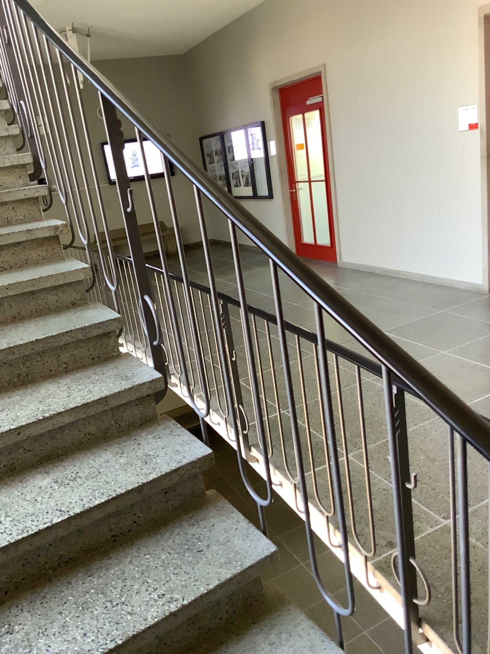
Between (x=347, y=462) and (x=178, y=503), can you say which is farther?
(x=347, y=462)

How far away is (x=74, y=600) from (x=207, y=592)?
32 centimetres

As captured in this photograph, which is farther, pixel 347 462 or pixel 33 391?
pixel 347 462

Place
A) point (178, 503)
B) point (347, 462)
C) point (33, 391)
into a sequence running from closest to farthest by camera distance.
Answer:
1. point (178, 503)
2. point (33, 391)
3. point (347, 462)

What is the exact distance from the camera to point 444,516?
1.57 m

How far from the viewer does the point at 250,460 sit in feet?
10.2

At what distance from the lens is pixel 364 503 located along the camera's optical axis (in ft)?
6.57

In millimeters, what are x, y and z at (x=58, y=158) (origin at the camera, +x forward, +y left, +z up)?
(2350, 804, 700)

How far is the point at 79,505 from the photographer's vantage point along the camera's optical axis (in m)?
1.43

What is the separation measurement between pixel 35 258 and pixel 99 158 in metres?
0.73

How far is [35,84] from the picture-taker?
89.4 inches

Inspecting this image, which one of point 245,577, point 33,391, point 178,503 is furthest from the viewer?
point 33,391

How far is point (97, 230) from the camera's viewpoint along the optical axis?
207 cm

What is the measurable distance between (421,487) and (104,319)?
122 centimetres

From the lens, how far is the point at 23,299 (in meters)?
2.12

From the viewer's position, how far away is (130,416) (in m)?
1.79

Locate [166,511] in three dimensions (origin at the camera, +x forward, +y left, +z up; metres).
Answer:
(1.59, 0.23, -0.56)

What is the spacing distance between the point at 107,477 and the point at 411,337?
328 centimetres

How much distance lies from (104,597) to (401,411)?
963 mm

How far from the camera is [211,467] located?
5.31 ft

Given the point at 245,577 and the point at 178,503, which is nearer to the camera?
the point at 245,577

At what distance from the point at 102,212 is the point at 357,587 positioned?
1.85 metres

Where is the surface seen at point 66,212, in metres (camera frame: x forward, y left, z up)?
(2.45, 0.80, 0.49)
